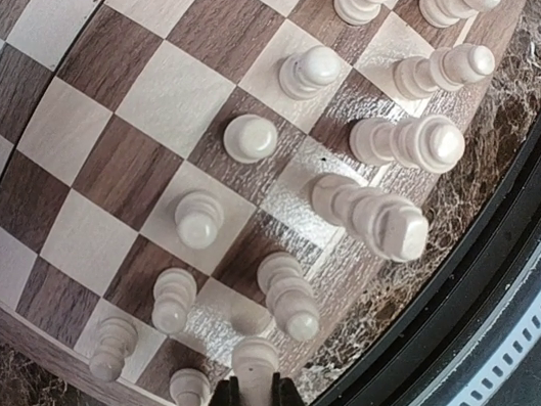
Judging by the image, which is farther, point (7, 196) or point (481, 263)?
point (481, 263)

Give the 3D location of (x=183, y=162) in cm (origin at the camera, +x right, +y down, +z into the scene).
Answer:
(-2.9, -1.4, 11.5)

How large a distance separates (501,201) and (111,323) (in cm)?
20.1

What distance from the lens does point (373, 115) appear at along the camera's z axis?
123 mm

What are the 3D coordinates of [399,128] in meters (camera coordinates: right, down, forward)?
(0.036, -0.020, 0.091)

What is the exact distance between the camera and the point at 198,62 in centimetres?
11.0

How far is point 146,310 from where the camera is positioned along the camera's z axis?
0.401ft

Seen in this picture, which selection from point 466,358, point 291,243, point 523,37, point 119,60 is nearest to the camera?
point 119,60

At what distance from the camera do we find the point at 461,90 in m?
0.126

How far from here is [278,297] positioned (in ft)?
0.325

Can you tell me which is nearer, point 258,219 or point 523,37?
point 258,219

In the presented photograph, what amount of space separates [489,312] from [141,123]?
0.210m

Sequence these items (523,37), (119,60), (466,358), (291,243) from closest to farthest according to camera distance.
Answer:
(119,60), (291,243), (523,37), (466,358)

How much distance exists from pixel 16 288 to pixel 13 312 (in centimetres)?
1.2

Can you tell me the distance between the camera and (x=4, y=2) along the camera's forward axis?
0.092m

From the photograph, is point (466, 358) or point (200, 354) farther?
point (466, 358)

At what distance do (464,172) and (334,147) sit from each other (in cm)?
8.5

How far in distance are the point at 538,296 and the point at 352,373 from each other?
0.139 meters

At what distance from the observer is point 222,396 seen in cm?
7.8

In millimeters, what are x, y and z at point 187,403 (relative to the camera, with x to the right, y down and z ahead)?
(-30, 75, 114)

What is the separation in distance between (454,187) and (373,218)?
0.348ft

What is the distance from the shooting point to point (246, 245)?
124mm

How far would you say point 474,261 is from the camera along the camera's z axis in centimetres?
17.1
